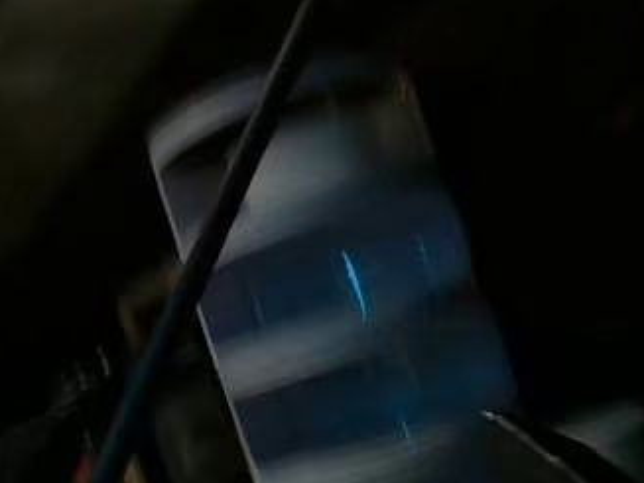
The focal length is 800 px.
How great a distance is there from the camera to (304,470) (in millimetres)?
600

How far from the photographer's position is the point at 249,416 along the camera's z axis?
62.9cm

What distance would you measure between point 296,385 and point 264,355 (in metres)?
0.04

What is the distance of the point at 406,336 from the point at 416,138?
0.16 m

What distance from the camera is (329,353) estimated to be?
1.956ft

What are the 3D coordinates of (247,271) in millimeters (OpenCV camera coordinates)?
(-62, 22, 637)

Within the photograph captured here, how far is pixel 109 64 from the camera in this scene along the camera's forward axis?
3.247 ft

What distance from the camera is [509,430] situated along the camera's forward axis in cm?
10.3

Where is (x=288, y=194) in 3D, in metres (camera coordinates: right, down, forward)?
(-0.028, -0.038, 0.619)

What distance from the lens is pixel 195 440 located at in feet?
2.77

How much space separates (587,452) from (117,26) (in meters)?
0.90

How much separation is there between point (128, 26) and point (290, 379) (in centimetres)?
52.2

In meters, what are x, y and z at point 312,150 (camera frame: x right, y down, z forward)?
(-0.010, -0.072, 0.631)

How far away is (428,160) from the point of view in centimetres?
64.7

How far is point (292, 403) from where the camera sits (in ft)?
2.03

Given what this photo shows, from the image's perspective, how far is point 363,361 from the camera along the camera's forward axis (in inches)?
23.77

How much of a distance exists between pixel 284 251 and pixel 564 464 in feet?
1.78
